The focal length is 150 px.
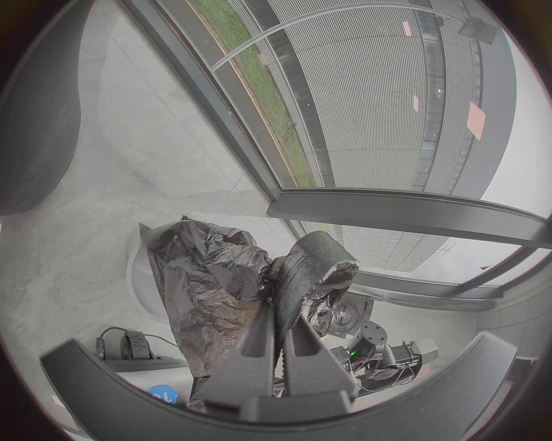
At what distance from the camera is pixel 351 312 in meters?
1.617

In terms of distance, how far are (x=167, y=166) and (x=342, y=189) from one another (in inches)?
28.88

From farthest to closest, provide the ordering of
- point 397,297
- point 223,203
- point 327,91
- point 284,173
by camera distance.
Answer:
point 397,297, point 284,173, point 223,203, point 327,91

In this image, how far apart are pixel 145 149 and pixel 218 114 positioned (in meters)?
0.291

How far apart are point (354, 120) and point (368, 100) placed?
0.083 m

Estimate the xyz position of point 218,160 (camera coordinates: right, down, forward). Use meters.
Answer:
(-0.231, -0.243, 0.552)

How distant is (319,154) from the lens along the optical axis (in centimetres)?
57.1

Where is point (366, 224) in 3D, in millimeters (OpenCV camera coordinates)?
(393, 13, 595)

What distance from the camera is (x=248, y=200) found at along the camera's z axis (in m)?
0.727

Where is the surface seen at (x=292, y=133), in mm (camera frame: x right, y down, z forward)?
(63, -344, 532)

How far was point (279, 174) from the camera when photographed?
0.779m

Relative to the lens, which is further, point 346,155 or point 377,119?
point 346,155

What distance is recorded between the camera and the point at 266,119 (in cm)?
50.9

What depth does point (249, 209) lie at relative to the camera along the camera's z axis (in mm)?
738

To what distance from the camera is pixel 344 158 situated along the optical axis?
54.3cm

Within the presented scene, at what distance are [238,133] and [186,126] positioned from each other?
211 mm

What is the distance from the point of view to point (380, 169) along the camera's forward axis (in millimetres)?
508

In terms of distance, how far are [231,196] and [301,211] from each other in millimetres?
348

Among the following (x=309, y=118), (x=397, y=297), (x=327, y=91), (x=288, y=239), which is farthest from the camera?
(x=397, y=297)

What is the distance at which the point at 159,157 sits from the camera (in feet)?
1.191

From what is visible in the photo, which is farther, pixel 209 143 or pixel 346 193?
pixel 346 193

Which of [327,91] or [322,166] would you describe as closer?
[327,91]

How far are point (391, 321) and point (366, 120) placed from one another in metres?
2.382
